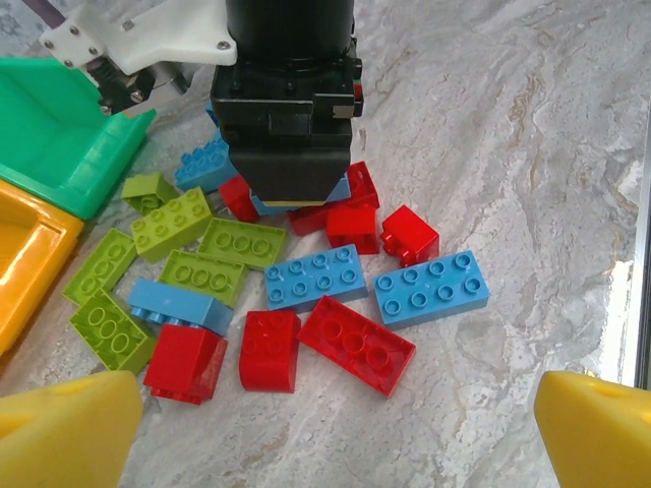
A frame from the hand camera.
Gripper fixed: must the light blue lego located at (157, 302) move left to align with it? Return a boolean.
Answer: false
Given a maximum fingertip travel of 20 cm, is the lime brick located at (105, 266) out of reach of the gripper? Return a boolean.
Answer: true
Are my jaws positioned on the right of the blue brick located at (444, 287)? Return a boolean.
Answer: false
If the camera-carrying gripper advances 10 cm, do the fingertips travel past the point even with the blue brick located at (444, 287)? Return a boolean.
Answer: false
